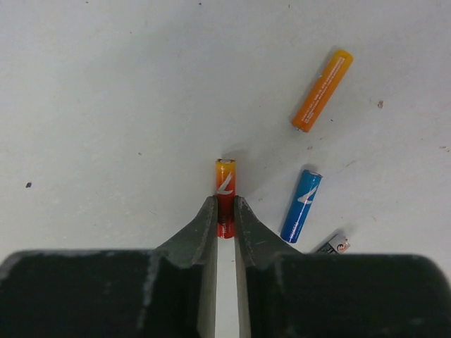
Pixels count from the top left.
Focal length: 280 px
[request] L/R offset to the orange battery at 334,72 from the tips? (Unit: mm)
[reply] 53 millimeters to the right
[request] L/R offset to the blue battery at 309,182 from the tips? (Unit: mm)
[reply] 45 millimeters to the right
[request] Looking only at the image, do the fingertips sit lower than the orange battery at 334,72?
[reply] yes
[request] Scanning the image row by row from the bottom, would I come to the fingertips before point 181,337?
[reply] no
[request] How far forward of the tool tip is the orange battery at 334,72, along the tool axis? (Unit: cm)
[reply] 4.2 centimeters
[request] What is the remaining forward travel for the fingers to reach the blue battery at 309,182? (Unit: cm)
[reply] 0.9 centimeters
